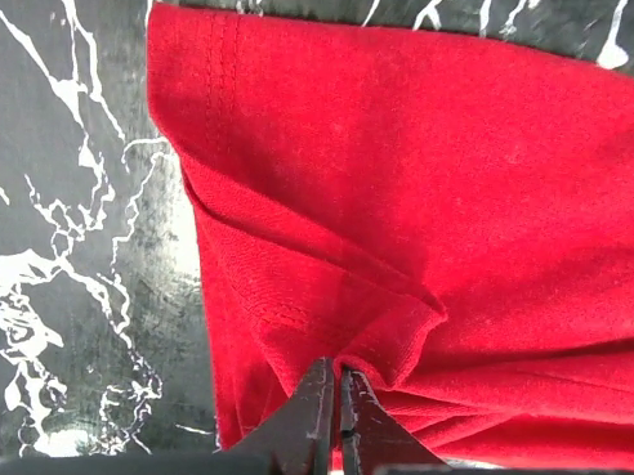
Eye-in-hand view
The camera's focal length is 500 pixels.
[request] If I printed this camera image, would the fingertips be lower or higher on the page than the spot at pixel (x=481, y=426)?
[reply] higher
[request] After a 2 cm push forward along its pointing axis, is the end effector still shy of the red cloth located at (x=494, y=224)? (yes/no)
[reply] yes
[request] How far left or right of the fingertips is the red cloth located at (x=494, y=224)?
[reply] right by 52 mm
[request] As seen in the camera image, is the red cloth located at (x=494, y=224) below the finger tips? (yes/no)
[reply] no
